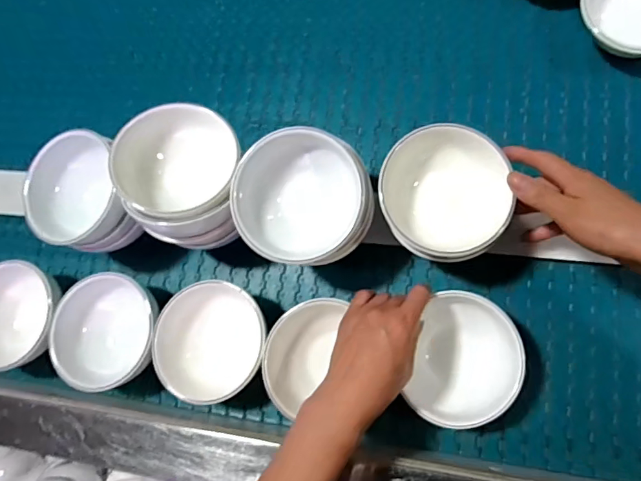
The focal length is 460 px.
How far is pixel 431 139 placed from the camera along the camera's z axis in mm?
403

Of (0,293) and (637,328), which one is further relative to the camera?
(0,293)

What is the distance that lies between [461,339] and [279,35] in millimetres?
413

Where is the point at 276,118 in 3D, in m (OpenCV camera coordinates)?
(-0.050, -0.142, 0.540)

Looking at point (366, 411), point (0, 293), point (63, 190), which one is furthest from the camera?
point (0, 293)

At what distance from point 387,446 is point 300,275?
19.1 cm

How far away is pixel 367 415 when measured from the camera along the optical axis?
0.345 m

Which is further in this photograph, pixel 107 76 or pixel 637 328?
pixel 107 76

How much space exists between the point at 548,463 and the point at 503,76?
388 mm

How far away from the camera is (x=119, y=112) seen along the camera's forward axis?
61.1 cm

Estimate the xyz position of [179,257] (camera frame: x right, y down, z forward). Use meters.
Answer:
(-0.157, 0.019, 0.533)

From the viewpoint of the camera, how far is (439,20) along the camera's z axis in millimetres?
513

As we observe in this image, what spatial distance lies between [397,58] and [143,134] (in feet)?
0.935

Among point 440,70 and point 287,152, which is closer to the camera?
point 287,152

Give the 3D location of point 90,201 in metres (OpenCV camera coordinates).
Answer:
(-0.242, -0.042, 0.508)

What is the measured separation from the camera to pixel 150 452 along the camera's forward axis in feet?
1.505

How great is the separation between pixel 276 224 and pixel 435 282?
0.169 meters

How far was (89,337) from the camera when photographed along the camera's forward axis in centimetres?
51.1

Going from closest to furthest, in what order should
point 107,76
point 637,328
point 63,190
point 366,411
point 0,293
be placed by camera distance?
point 366,411 → point 637,328 → point 63,190 → point 0,293 → point 107,76

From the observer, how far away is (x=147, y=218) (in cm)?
42.9

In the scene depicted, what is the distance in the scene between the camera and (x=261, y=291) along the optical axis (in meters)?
0.505

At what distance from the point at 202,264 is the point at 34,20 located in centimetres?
44.7

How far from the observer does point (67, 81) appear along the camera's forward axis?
0.633 metres
